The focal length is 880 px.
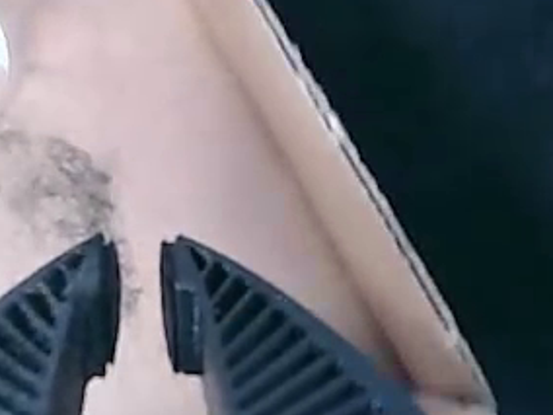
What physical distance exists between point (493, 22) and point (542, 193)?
0.03m

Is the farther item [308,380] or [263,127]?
[263,127]

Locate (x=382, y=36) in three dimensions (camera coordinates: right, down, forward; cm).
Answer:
(2.0, -3.3, 17.1)

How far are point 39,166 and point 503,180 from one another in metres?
0.09

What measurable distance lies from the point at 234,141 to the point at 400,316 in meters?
0.05

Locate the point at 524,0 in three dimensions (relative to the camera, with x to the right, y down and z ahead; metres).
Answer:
(0.047, -0.039, 0.170)

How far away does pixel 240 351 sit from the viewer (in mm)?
106

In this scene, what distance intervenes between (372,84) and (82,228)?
6.2 centimetres

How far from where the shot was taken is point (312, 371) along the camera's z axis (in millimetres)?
103

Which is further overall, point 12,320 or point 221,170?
point 221,170

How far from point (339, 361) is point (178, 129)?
0.251 feet

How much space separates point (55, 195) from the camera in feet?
0.55

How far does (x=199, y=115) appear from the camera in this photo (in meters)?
0.17

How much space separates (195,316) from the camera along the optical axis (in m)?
0.12

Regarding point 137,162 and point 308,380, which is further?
point 137,162

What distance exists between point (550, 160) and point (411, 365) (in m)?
0.05

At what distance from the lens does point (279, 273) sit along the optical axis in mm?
162

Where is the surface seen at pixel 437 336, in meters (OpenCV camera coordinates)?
(0.021, 0.017, 0.119)

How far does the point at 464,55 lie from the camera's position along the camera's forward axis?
169mm

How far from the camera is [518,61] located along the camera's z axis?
0.552 feet

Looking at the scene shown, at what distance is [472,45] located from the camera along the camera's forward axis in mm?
169
